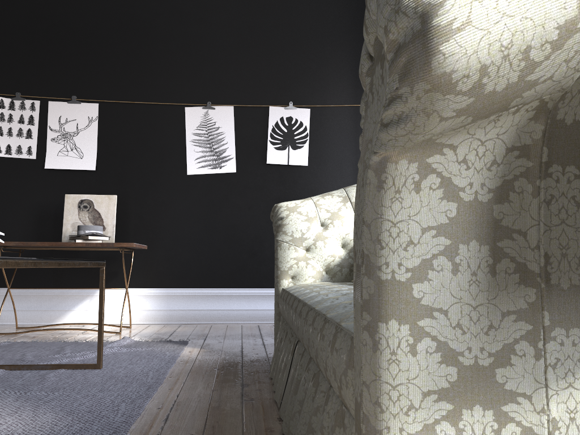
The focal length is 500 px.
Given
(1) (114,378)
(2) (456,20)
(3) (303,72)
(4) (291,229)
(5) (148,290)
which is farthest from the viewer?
(3) (303,72)

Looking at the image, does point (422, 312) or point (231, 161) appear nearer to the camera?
point (422, 312)

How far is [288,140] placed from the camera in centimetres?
490

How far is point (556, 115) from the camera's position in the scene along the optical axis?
72 cm

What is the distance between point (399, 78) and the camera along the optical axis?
0.60m

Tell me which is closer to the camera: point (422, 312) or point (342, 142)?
point (422, 312)

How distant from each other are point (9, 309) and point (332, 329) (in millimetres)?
4320

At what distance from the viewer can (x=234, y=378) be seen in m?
2.42

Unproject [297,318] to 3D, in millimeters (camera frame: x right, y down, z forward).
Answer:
(25, 323, 1784)

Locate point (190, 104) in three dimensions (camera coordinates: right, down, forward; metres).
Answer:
(-0.96, -1.18, 4.83)

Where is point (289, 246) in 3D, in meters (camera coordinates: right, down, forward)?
(0.00, 0.11, 2.95)

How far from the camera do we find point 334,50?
16.5 feet

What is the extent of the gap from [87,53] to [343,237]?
132 inches

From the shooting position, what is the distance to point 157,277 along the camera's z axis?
469 cm

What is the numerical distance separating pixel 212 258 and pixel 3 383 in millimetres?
2593

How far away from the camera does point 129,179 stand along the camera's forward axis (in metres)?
4.74

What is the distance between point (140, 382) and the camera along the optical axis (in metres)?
2.29

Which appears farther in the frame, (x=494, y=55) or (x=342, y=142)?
(x=342, y=142)

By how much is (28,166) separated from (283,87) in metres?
2.52

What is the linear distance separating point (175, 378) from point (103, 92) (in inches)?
131

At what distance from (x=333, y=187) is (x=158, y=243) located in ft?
5.78

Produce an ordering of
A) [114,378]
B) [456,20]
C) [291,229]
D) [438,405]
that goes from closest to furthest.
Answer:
1. [456,20]
2. [438,405]
3. [114,378]
4. [291,229]

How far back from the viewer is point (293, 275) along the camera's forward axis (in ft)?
9.60
